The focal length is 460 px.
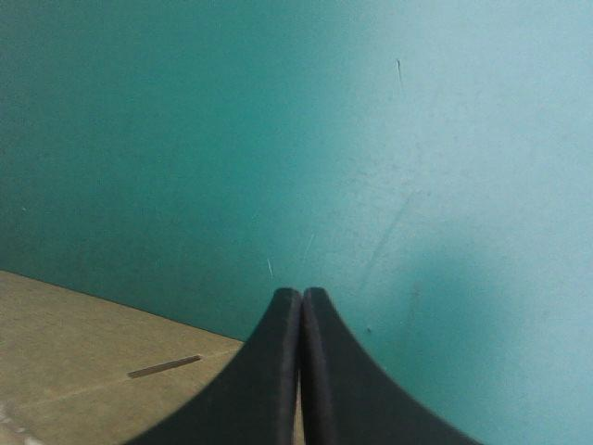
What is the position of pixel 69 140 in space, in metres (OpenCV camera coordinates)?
(-0.179, -0.048, 0.367)

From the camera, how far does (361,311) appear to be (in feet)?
0.919

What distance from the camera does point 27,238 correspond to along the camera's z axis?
0.371 metres

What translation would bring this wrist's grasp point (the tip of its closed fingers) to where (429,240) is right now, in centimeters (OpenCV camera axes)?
(7.8, -0.9, 14.9)

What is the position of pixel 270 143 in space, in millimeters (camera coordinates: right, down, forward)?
(-17, -39, 312)

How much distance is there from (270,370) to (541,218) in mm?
225

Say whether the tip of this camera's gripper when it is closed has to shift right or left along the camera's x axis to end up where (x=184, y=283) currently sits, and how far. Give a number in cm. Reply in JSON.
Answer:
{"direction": "left", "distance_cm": 7.9}

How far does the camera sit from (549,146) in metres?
0.257

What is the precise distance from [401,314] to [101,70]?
0.946 feet

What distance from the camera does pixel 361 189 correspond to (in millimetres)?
287

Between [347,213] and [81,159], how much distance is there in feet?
0.713

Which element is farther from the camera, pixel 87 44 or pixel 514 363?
pixel 87 44

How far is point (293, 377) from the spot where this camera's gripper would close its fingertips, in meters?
0.044

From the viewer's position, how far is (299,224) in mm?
299

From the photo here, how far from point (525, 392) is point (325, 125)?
192mm

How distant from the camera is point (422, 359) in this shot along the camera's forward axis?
26.8 cm

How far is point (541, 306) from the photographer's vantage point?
25.1 cm

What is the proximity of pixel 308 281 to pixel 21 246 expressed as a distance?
0.242 meters

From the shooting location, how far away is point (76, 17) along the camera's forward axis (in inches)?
14.74

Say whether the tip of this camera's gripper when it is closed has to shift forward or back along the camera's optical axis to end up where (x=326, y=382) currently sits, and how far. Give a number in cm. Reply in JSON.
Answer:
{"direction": "back", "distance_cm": 4.6}

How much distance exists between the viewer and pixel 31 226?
37.1 centimetres

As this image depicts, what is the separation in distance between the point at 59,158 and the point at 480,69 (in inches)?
12.41

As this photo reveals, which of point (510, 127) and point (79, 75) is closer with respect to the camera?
point (510, 127)

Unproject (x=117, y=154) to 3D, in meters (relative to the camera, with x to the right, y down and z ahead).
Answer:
(-0.136, -0.035, 0.350)

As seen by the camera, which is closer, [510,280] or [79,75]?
[510,280]
